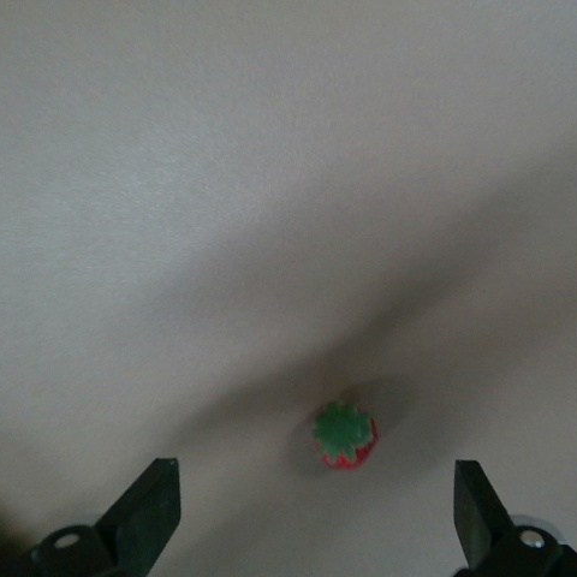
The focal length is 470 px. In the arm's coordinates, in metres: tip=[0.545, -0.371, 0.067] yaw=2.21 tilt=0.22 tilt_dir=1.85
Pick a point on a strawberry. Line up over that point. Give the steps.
Strawberry: at (345, 429)
Where the gripper would land: (297, 395)
Gap right in the image ≈ 0.020 m
Gap up in the image ≈ -0.010 m
Image right, in the arm's axes = (cos(yaw), sin(yaw)) = (cos(2.21), sin(2.21)) = (-0.597, 0.803)
Image up, in the arm's axes = (-sin(yaw), cos(yaw)) = (-0.803, -0.597)
Move = gap right × image right + gap up × image up = 0.020 × (-0.597, 0.803) + (-0.010) × (-0.803, -0.597) = (-0.004, 0.022) m
New position = tip + move = (0.545, -0.371) + (-0.004, 0.022) = (0.541, -0.349) m
Length of the move = √((-0.004)² + 0.022²) = 0.022 m
Lined up already (within 0.02 m)? 0.022 ≥ 0.02, so no
